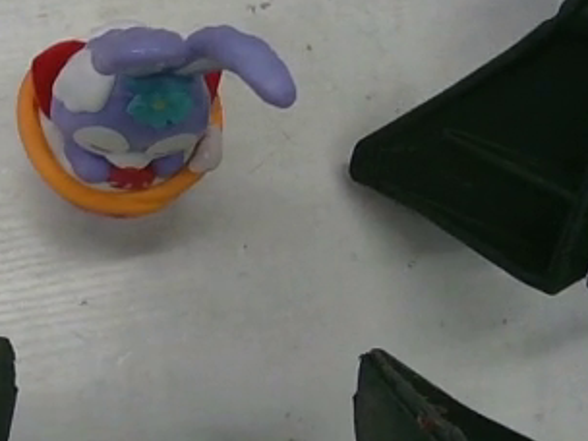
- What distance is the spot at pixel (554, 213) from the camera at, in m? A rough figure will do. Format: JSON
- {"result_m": 0.20}
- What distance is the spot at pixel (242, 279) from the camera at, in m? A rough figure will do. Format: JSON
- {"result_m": 0.24}
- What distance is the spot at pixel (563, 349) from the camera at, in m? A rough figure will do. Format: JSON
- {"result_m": 0.27}
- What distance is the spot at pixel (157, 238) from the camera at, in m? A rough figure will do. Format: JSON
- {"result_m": 0.23}
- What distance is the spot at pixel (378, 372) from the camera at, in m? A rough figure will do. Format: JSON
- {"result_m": 0.13}
